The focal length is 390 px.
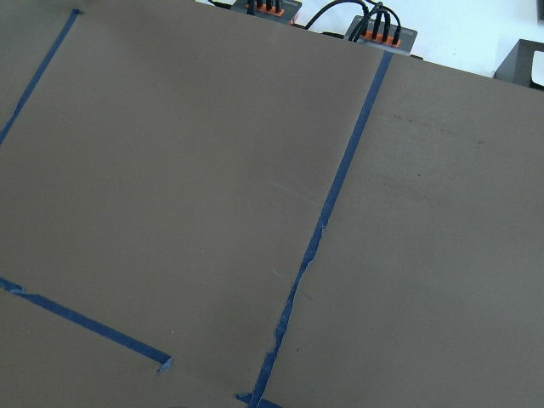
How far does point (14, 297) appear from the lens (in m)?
0.417

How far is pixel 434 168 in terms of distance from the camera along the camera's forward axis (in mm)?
413

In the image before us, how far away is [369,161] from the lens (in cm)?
42.2

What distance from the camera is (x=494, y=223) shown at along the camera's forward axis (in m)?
0.391

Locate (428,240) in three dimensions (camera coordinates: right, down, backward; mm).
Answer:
(156, 37, -393)

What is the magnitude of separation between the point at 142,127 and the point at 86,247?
0.149m

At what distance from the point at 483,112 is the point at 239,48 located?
0.289 m

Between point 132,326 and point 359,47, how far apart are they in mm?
399

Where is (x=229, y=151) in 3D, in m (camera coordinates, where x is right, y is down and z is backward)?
(-0.048, -0.057, -0.441)

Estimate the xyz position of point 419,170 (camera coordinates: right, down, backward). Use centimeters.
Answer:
(15.4, -3.4, -41.4)

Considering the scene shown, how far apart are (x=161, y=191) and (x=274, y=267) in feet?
0.498

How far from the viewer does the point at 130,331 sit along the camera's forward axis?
39.5 centimetres

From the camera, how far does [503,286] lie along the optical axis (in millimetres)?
374

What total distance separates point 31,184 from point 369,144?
38.7 cm

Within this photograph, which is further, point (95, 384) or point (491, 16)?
point (491, 16)

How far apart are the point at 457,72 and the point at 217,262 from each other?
1.111 ft

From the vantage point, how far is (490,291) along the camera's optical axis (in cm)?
37.3

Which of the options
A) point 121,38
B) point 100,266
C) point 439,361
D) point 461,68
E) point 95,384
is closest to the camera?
point 439,361

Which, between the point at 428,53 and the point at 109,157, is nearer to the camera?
the point at 109,157

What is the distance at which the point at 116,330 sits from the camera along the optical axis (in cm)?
39.7

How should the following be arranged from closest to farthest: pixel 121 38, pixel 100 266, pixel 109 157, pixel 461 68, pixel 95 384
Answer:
pixel 95 384
pixel 100 266
pixel 109 157
pixel 121 38
pixel 461 68

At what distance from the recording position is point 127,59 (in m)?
0.490

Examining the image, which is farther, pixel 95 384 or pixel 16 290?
pixel 16 290
